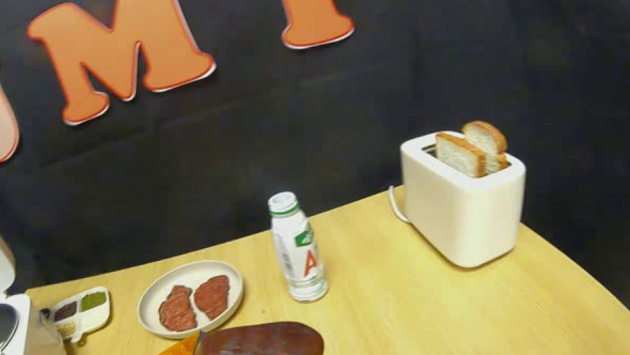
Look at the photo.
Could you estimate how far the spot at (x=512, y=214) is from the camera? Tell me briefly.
The camera is separated from the spot at (x=512, y=214) by 0.442 meters.

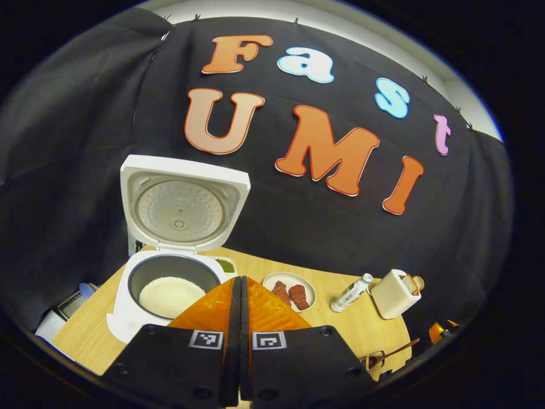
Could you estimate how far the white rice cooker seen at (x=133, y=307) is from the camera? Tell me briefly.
The camera is separated from the white rice cooker seen at (x=133, y=307) by 0.208 meters.

